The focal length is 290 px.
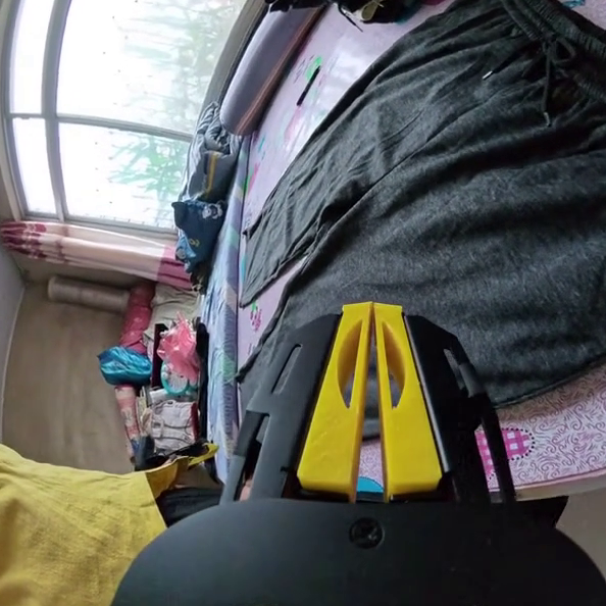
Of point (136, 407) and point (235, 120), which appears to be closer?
point (235, 120)

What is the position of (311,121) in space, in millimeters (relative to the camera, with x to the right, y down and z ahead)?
(4, -474, 675)

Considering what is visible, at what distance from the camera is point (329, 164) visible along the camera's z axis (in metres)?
0.513

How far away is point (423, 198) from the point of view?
27.5cm

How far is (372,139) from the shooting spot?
1.234 feet

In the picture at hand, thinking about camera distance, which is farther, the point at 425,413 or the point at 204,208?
the point at 204,208

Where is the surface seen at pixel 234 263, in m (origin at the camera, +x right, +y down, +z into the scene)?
(-0.286, -0.160, 1.176)

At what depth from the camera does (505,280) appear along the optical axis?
179 mm

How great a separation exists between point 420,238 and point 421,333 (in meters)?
0.207

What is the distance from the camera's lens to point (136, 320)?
282.0 centimetres

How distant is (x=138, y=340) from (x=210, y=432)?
200.9cm

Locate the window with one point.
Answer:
[108, 108]

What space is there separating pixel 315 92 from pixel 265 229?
1.395ft

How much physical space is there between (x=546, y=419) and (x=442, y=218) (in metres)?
0.192

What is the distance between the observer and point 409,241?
0.286 metres

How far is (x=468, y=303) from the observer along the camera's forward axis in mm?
208

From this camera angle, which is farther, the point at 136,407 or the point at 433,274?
the point at 136,407

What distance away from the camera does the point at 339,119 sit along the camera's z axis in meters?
0.512
